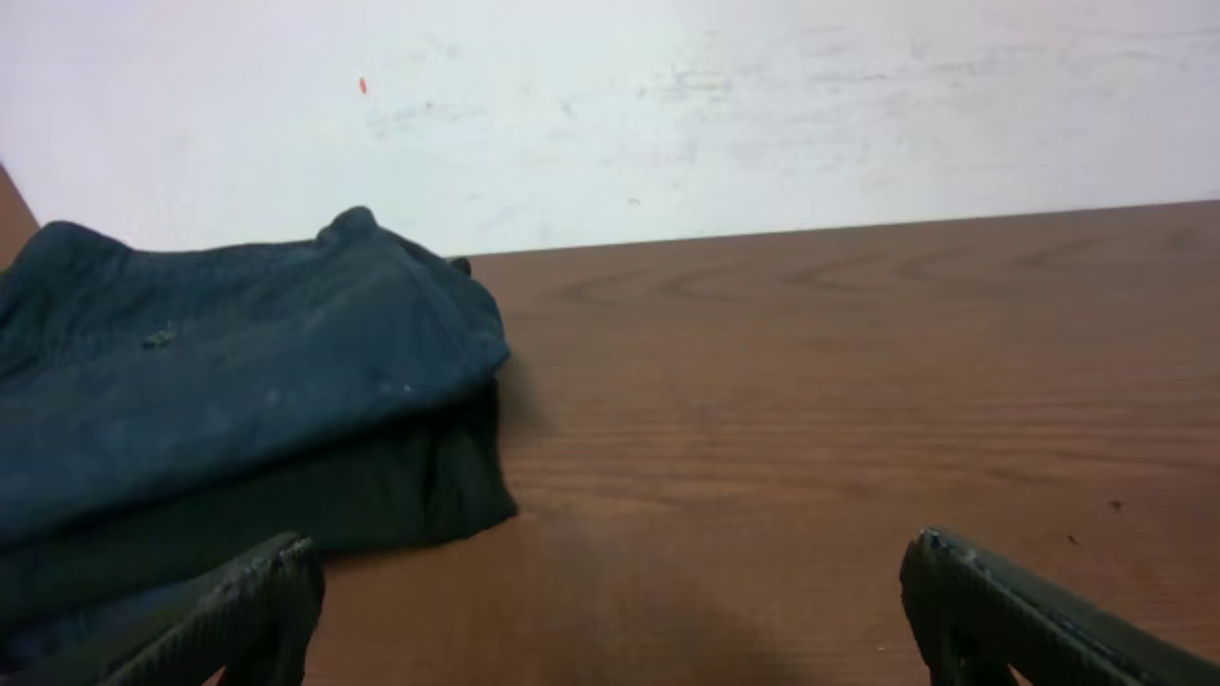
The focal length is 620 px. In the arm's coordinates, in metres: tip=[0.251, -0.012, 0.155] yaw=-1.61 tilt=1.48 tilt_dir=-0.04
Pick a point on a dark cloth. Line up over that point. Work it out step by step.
Dark cloth: pixel (197, 363)
Where the gripper would land: below the image
Error right in the image ≈ -0.191 m
Error up in the image ≈ 0.167 m
Image right, in the arm's axes = (cos(yaw), sin(yaw)) = (cos(-1.61), sin(-1.61)) = (-0.039, -0.999)
Image up, in the arm's axes = (-sin(yaw), cos(yaw)) = (0.999, -0.039)
Move = error right * image right + error up * image up = -0.191 * (-0.039, -0.999) + 0.167 * (0.999, -0.039) = (0.174, 0.184) m
Goal = tip + move = (0.251, -0.012) + (0.174, 0.184) = (0.425, 0.172) m
Distance to move = sqrt(0.174^2 + 0.184^2) = 0.253 m
Already lined up (within 0.02 m)? 0.253 >= 0.02, so no
